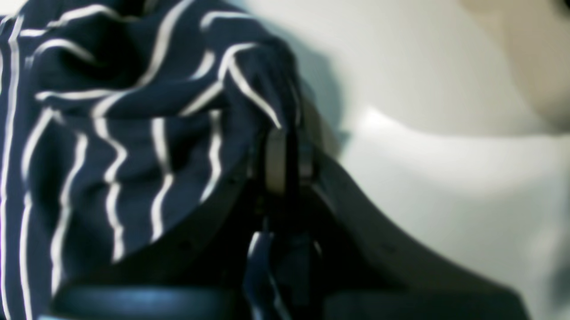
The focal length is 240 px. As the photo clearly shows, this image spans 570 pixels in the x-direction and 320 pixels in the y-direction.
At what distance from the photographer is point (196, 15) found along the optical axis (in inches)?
5.00

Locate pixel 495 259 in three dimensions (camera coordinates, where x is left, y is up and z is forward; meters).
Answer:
(-0.100, -0.047, 0.115)

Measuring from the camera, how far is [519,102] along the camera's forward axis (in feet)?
0.39

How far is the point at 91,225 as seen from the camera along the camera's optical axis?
0.13 metres

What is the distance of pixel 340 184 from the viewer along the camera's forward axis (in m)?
0.08

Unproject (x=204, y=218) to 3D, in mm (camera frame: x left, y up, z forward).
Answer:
(22, -16, 68)

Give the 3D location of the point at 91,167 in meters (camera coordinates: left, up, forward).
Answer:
(0.103, -0.004, 0.128)

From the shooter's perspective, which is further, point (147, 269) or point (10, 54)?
point (10, 54)

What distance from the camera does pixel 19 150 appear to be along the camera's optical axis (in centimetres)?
13.5

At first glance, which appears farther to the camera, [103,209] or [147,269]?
[103,209]

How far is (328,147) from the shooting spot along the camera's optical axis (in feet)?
0.42

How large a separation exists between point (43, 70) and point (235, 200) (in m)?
0.14

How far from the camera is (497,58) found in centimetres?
12.1

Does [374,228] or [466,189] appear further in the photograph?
[466,189]

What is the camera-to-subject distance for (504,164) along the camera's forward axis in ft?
0.39

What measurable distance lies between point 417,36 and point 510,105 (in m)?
0.06

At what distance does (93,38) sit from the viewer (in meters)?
0.13

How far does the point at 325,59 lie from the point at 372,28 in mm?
29

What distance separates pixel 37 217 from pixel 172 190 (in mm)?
78

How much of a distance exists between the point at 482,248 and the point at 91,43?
0.22 meters

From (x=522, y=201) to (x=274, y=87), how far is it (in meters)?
0.13
